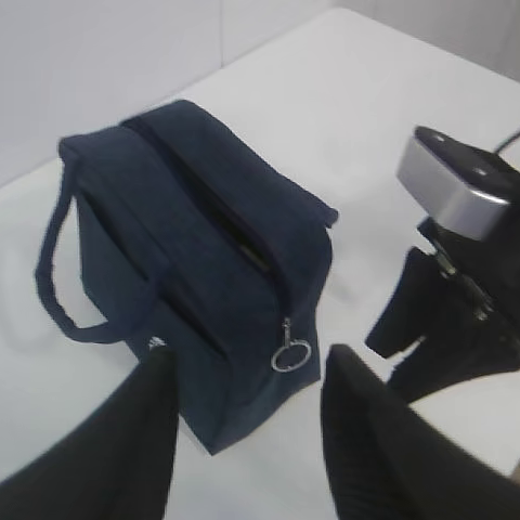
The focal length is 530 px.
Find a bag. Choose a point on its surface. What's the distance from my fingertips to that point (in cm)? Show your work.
Where the fingertips would meet: at (250, 399), depth ≈ 12.0 cm
Bag: at (206, 248), depth ≈ 31.9 cm
Forward = object depth − fingertip depth = 31.9 − 12.0 = 19.9 cm
Right of the fingertips ≈ -2.2 cm
Down from the fingertips ≈ -3.2 cm
Total distance = √(forward² + right² + down²) = √(19.9² + (-2.2)² + (-3.2)²) = 20.3 cm
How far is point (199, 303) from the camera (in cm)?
30.7
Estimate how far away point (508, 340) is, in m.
0.272
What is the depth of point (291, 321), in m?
0.331
